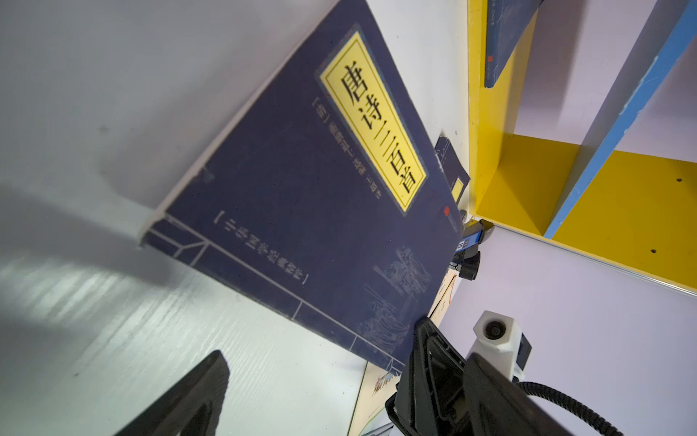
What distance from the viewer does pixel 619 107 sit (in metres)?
0.24

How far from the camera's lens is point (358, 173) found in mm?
122

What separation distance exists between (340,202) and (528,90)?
63.7cm

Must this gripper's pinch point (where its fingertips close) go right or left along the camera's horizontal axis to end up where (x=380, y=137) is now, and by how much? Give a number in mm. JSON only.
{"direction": "right", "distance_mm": 19}

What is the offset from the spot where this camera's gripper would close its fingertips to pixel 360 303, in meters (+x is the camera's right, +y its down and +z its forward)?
(0.009, -0.007, 0.045)

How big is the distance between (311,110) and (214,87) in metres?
0.04

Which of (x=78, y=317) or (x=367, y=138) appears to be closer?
(x=78, y=317)

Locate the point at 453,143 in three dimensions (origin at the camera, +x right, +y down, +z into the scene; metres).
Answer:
(0.144, -0.098, 0.321)

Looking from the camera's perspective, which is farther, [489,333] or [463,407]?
[489,333]

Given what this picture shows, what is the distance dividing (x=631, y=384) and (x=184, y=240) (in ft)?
3.30

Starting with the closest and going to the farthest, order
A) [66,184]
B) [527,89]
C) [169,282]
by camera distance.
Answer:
[66,184], [169,282], [527,89]

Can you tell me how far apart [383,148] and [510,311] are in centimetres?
86.7

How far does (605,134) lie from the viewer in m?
0.25

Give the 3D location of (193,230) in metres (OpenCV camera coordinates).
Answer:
(-0.049, 0.002, 0.078)

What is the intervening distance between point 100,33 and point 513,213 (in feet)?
2.00

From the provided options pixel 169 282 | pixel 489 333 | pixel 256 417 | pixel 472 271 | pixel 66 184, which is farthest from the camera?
pixel 472 271

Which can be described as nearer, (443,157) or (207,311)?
(207,311)

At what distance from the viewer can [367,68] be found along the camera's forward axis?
0.12 metres

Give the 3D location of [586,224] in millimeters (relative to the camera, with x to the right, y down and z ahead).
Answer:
(444, 3, 446)

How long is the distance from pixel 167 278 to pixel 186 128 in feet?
0.19

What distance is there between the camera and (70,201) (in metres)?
0.07

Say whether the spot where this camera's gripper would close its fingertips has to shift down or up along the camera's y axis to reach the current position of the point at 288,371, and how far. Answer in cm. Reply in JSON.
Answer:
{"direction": "down", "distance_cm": 5.9}

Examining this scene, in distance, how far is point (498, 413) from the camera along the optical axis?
0.07m

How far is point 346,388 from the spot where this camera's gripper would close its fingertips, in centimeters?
26.2

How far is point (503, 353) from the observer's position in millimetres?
238

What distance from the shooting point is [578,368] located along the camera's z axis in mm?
658

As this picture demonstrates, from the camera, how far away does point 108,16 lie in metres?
0.07
